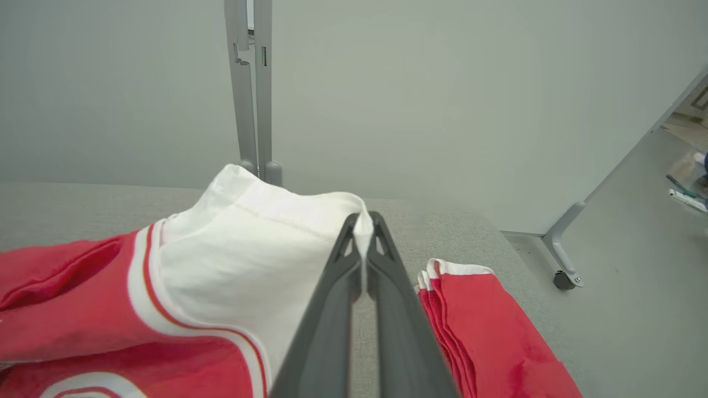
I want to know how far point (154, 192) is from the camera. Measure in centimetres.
39
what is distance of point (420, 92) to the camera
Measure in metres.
0.61
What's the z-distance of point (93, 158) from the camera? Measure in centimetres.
60
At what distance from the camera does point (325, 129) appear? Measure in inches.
25
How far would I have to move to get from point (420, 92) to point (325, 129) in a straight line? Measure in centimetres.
23
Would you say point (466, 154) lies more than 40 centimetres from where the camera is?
yes
